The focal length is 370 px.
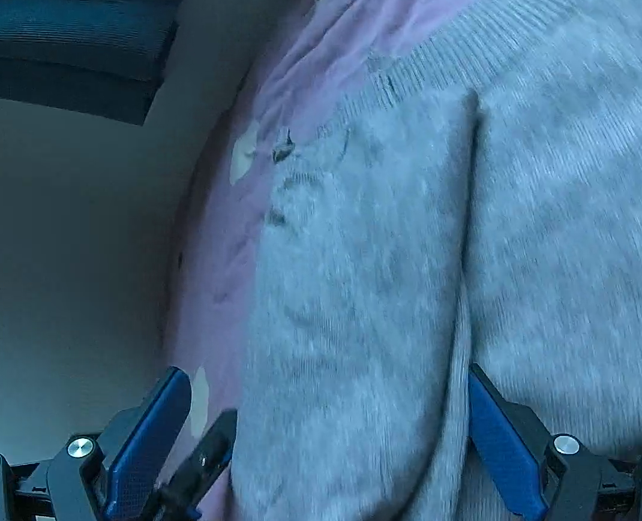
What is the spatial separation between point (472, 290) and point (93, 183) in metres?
1.152

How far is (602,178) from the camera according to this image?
8.7cm

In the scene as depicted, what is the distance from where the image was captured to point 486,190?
0.418ft

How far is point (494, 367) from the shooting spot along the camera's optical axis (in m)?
0.110

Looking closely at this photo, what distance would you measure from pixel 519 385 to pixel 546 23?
14.5 cm

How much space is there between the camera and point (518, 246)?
111mm

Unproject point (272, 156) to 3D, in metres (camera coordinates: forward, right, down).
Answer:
(0.378, -0.050, -0.109)

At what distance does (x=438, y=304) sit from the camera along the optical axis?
0.120m

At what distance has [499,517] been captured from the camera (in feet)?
0.293

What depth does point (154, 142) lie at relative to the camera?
2.707 ft

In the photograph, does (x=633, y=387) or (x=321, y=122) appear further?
(x=321, y=122)

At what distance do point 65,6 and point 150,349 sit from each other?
0.903m

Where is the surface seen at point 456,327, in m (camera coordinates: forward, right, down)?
(0.120, 0.047, 0.023)

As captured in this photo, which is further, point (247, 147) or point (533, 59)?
point (247, 147)

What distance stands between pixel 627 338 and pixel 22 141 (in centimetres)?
123.6

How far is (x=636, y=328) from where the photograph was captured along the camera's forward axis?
71 mm

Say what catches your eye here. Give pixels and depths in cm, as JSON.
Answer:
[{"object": "sweater", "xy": [590, 230], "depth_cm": 8.8}]

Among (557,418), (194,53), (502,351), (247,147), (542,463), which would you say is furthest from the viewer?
(194,53)
